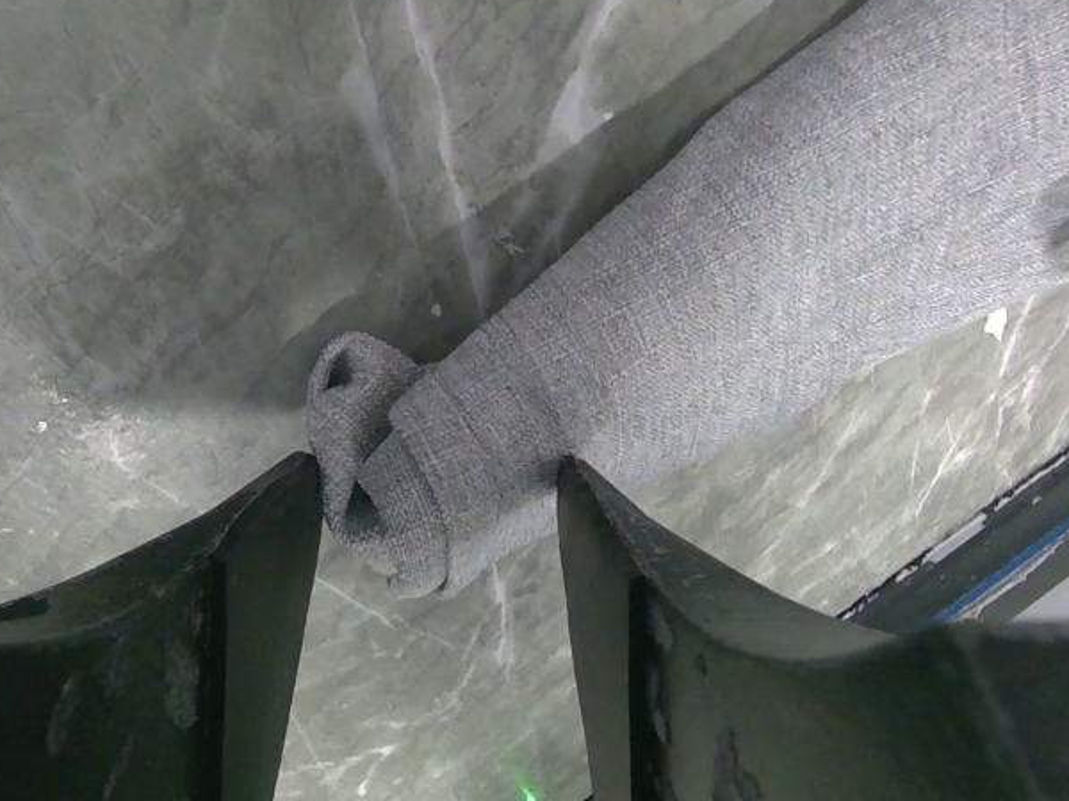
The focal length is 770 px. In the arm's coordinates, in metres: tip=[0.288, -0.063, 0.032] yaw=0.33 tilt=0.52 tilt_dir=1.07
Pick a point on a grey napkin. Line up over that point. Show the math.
Grey napkin: pixel (989, 129)
Where the gripper would land: (438, 468)
Offset right in the picture ≈ 0.112 m
Offset up in the picture ≈ 0.058 m
Picture right, in the arm's axes = (cos(yaw), sin(yaw)) = (cos(0.33), sin(0.33)) = (0.946, 0.324)
Picture up, in the arm's axes = (-sin(yaw), cos(yaw)) = (-0.324, 0.946)
Move = offset right * picture right + offset up * picture up = 0.112 * (0.946, 0.324) + 0.058 * (-0.324, 0.946) = (0.087, 0.091) m
Target = tip + move = (0.288, -0.063) + (0.087, 0.091) = (0.375, 0.028) m
Distance to move = sqrt(0.087^2 + 0.091^2) = 0.126 m
Already lined up (within 0.02 m)? 0.126 >= 0.02, so no
